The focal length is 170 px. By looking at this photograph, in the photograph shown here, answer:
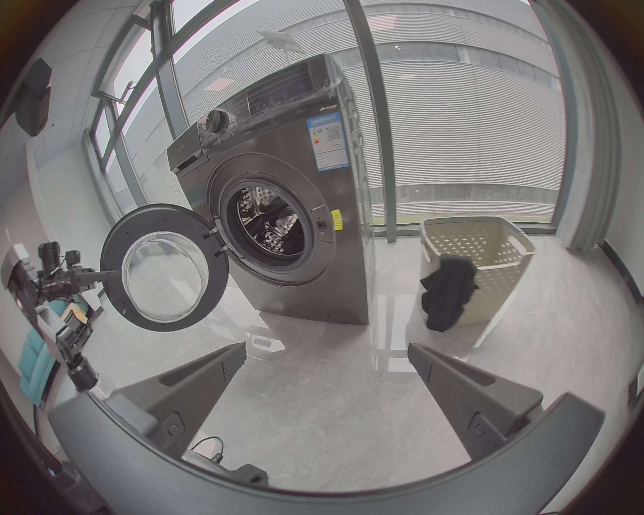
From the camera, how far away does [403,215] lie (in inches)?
44.16

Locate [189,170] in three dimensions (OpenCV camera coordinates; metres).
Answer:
(-0.421, -0.274, 0.432)

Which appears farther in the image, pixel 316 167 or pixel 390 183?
pixel 390 183

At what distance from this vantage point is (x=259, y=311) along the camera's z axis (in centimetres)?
87.3

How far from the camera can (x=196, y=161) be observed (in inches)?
15.97

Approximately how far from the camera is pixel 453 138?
73.8cm

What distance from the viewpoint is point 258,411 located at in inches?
18.42

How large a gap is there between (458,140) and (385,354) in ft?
3.901

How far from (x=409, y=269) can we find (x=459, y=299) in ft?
1.637

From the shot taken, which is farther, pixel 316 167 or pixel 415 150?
pixel 415 150

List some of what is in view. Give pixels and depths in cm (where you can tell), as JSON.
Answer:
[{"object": "garment", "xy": [446, 291], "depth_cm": 40.5}, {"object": "basket", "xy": [500, 248]}]

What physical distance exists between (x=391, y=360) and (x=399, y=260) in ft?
1.881

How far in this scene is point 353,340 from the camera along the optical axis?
640 millimetres

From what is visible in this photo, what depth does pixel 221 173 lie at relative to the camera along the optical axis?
1.376 feet

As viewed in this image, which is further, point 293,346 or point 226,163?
point 293,346

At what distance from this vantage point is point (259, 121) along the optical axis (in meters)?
0.301

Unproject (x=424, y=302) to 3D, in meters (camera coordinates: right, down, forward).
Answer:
(0.321, 0.144, 0.493)

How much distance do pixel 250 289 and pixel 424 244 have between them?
0.719 m
